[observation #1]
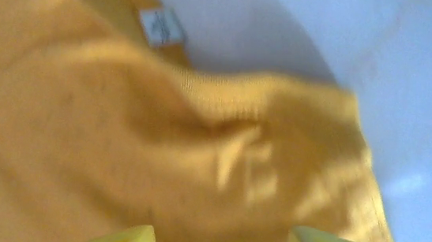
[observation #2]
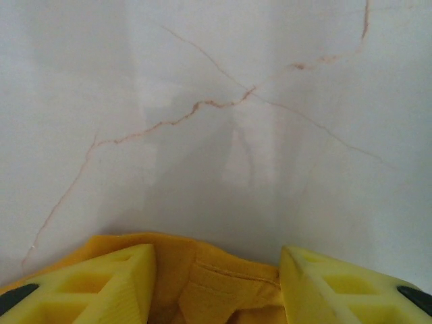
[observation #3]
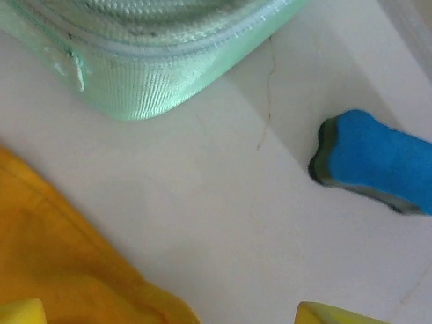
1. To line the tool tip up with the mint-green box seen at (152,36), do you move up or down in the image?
Up.
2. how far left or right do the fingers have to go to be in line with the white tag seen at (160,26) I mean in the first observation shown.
2.6 cm left.
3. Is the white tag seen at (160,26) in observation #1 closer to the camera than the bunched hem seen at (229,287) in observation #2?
No.
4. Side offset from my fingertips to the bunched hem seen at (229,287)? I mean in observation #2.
0.4 cm right.
